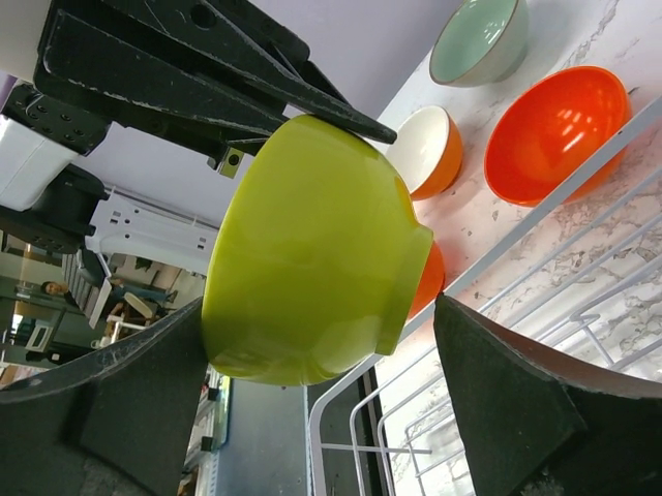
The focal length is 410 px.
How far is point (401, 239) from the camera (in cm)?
13.2
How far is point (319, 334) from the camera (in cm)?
12.6
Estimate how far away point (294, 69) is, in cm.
17.3
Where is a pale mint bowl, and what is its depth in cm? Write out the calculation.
Position in the image: (481, 41)
Edge pixels: (435, 43), (527, 43)
Size in pixels = 527 - 435 = 92 px
True size ≈ 10.8 cm
Distance = focal length × true size / size in pixels = 410 × 10.8 / 92 = 48.1 cm
